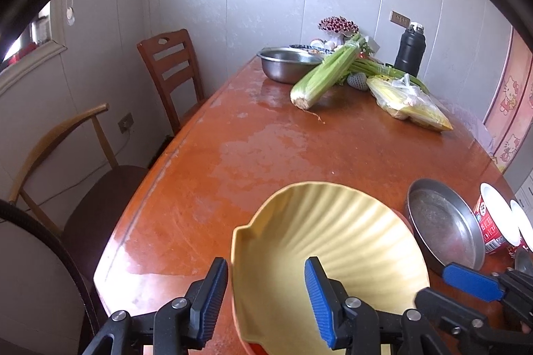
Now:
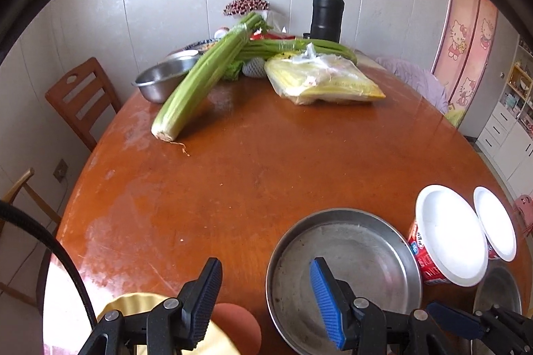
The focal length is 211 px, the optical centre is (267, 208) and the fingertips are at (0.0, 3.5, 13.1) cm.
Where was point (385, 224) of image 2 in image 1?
[461, 199]
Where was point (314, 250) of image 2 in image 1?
[421, 205]
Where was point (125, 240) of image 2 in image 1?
[273, 161]
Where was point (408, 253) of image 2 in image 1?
[474, 221]
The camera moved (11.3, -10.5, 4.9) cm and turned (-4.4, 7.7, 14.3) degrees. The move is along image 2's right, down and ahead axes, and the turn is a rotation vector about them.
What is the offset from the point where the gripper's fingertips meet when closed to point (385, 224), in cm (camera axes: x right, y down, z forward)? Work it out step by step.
In image 1: (461, 199)
Lens distortion: too large to triangulate
Depth by eye ≈ 17.6 cm
Right of the camera ≈ 11.0 cm
Down from the camera ≈ 1.5 cm
Offset = (right, down, depth) - fingertips = (11.0, 1.5, 17.6) - (0.0, 3.5, 13.1) = (11.0, -2.0, 4.5) cm
Between the fingers? no
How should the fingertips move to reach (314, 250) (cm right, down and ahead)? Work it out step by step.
In image 1: (421, 205)
Lens distortion: too large to triangulate
Depth by eye ≈ 18.4 cm
Right of the camera ≈ 4.2 cm
Down from the camera ≈ 3.8 cm
Offset = (right, down, depth) - fingertips = (4.2, 3.8, 18.4) - (0.0, 3.5, 13.1) = (4.2, 0.3, 5.3) cm
Between the fingers? no
